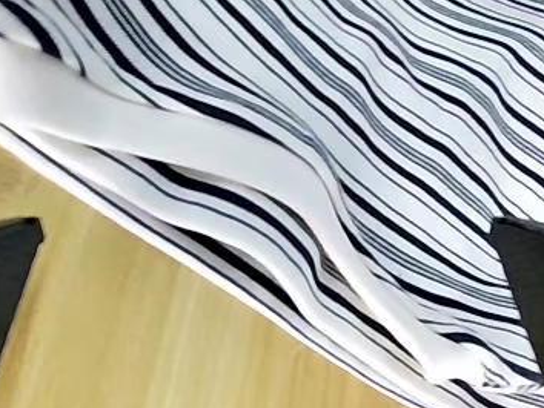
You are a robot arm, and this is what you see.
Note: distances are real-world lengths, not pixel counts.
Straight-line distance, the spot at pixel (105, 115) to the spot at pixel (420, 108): 16 centimetres.
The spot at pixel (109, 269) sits 14 centimetres from the camera.
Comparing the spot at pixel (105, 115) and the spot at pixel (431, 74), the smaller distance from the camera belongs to the spot at pixel (105, 115).
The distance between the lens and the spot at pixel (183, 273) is 15 centimetres.
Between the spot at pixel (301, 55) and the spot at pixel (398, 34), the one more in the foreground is the spot at pixel (301, 55).
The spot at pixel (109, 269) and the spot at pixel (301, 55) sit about 12 centimetres from each other.
